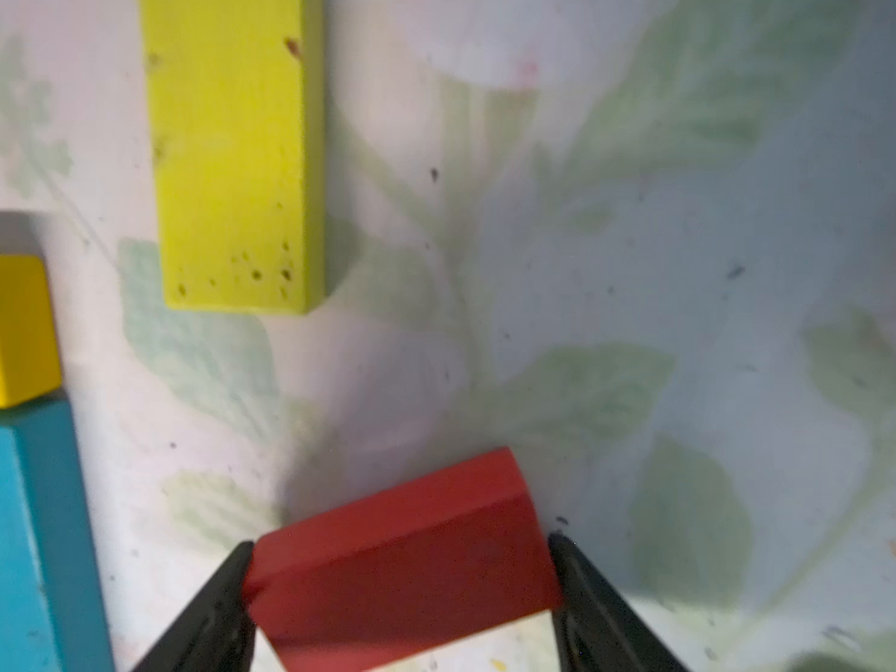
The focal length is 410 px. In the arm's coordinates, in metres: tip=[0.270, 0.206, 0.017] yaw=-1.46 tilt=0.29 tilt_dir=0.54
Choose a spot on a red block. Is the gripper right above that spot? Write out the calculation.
Red block: at (404, 574)
Spot straight below the gripper: (390, 550)
Gap right in the picture ≈ 0.005 m
Gap up in the picture ≈ 0.006 m (measured in the arm's xy plane; from this camera angle, the point appears below the landing spot)
Picture right, in the arm's axes = (cos(yaw), sin(yaw)) = (cos(-1.46), sin(-1.46)) = (0.111, -0.994)
Picture up, in the arm's axes = (-sin(yaw), cos(yaw)) = (0.994, 0.111)
Move = gap right · picture right + gap up · picture up = 0.005 · (0.111, -0.994) + 0.006 · (0.994, 0.111) = (0.007, -0.004) m
New position = tip + move = (0.270, 0.206) + (0.007, -0.004) = (0.277, 0.202) m
Length of the move = √(0.007² + (-0.004)²) = 0.008 m
Lined up (within 0.02 m)? 0.008 < 0.02, so yes
